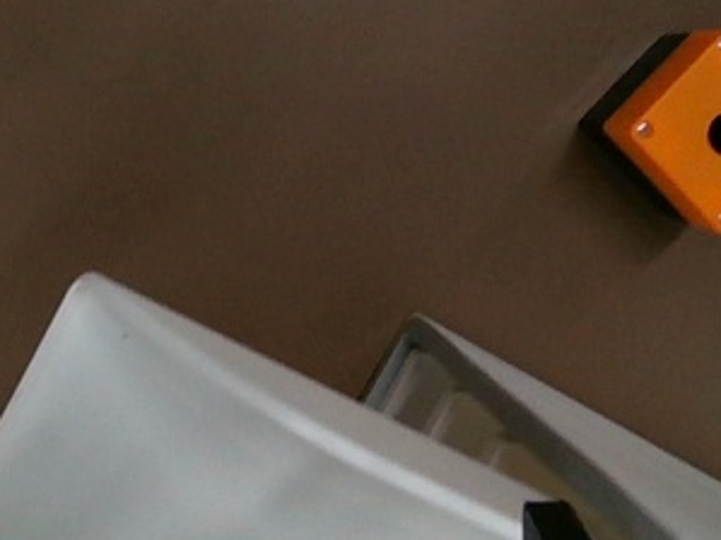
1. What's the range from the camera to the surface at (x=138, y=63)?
Roughly 18.4 inches.
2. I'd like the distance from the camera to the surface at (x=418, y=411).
Estimated at 17.9 inches.
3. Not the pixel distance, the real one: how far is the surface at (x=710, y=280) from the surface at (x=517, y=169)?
Close to 5.3 inches.
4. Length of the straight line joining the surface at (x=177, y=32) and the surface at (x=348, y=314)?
About 7.0 inches.
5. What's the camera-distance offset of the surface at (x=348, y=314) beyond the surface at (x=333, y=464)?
Something like 10.5 inches.
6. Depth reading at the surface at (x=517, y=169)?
The depth is 20.3 inches.
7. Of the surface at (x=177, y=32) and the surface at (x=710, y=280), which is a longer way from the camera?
The surface at (x=710, y=280) is the more distant one.
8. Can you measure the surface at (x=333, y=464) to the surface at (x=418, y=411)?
I'd say 8.3 inches.
